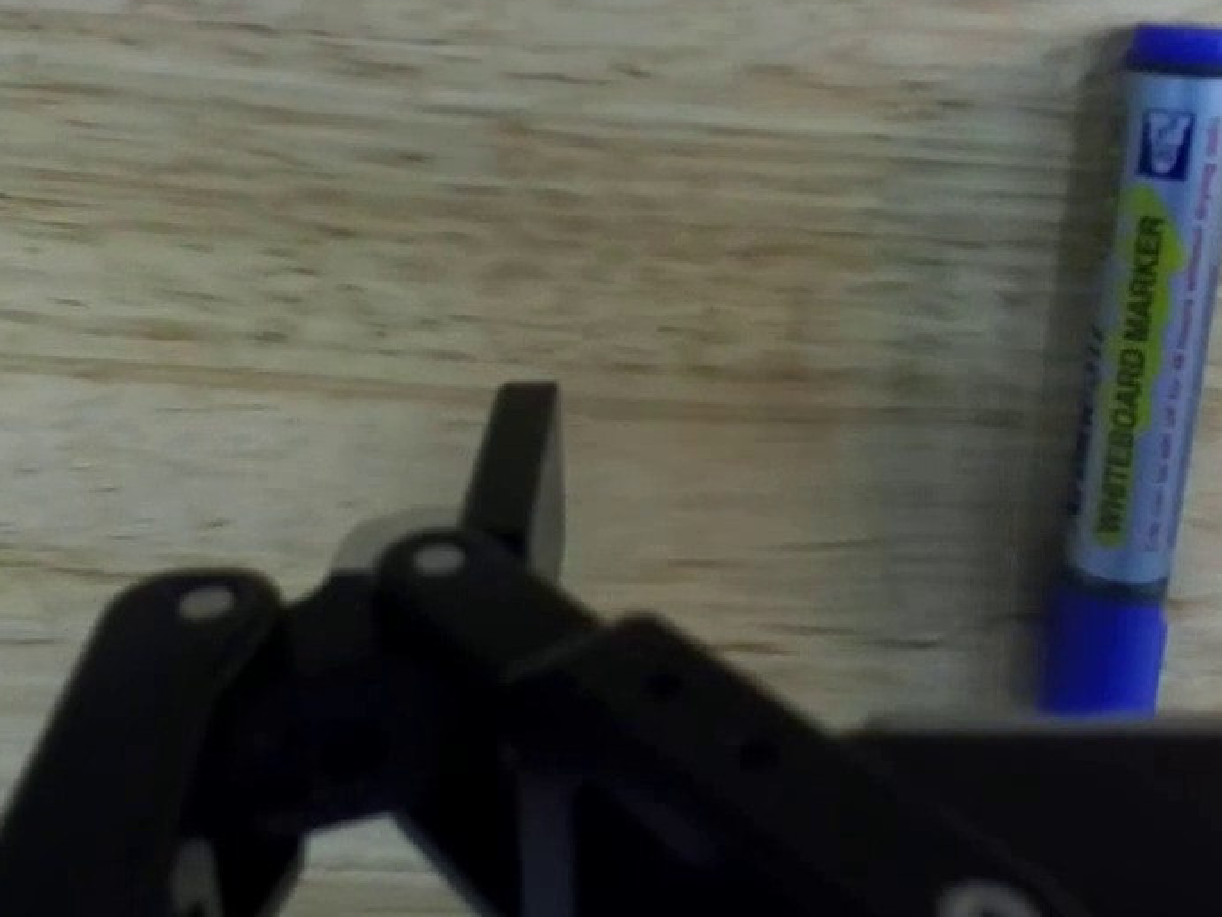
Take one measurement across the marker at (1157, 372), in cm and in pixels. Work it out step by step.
Actual size ≈ 1.7 cm
Opposite edges: (1086, 363), (1201, 379)
Size in pixels = √((1201 − 1086)² + (379 − 363)²) = 116 px
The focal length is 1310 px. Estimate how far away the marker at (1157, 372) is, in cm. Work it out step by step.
Distance from the camera = focal length × actual size / size in pixels = 1310 × 1.7 / 116 = 19.2 cm
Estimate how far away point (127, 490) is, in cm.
21.8
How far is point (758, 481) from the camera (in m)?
0.23
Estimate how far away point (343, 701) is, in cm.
11.2
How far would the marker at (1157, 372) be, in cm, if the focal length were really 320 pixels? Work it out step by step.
Distance from the camera = focal length × actual size / size in pixels = 320 × 1.7 / 116 = 4.7 cm
